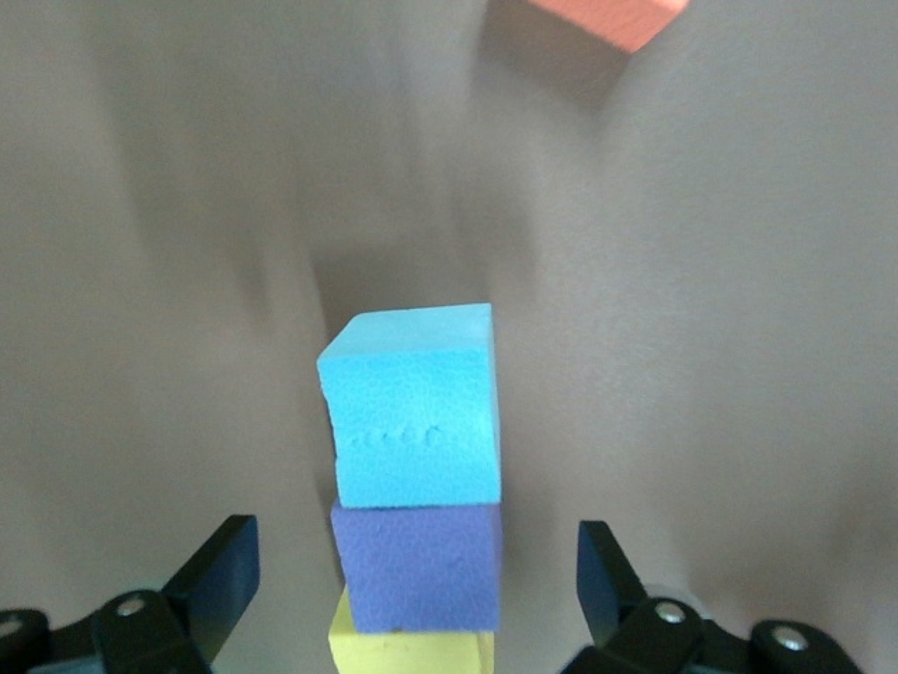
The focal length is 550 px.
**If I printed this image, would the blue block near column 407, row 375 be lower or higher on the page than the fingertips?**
higher

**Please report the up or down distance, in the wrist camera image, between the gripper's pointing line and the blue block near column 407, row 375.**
5 cm up

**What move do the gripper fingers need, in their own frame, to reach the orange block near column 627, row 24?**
7 cm right, then 16 cm up, then 2 cm forward

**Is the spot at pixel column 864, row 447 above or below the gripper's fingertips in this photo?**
above

